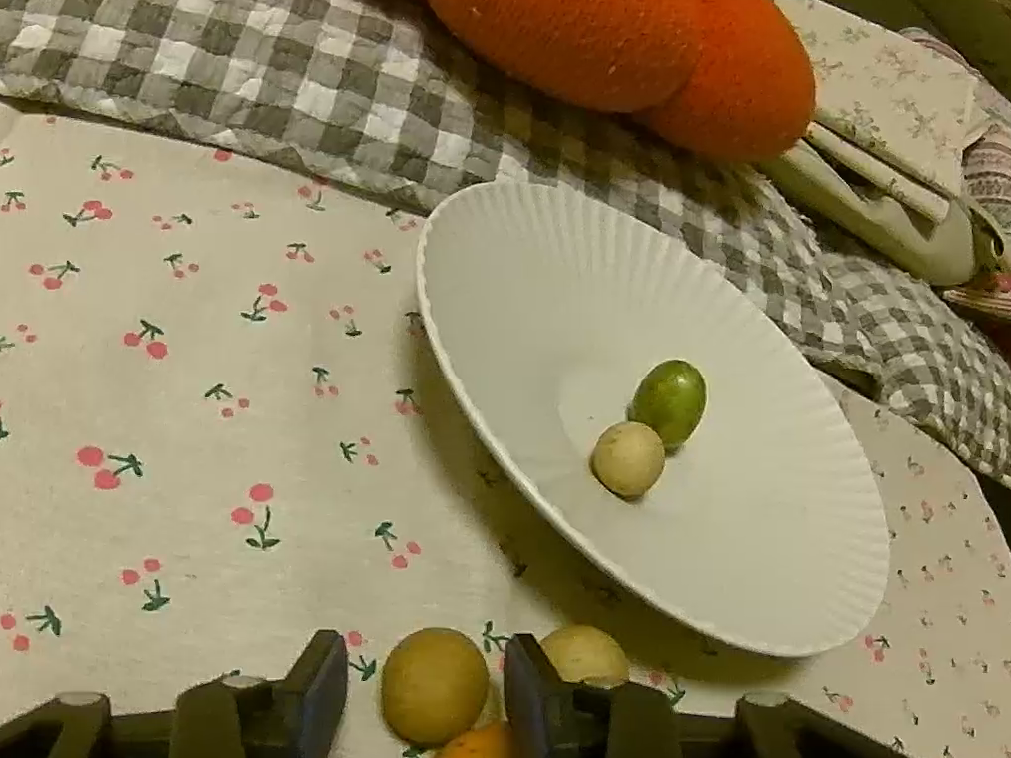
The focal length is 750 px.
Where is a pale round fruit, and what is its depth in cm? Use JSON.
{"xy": [626, 458], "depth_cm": 23.6}
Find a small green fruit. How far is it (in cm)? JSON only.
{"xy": [669, 403], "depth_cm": 25.7}
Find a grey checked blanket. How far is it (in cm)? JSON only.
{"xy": [60, 4], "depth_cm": 22.5}
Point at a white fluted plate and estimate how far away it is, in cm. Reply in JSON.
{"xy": [719, 543], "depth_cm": 24.5}
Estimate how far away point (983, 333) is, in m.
0.552
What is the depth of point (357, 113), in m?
0.275
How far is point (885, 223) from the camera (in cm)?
48.2
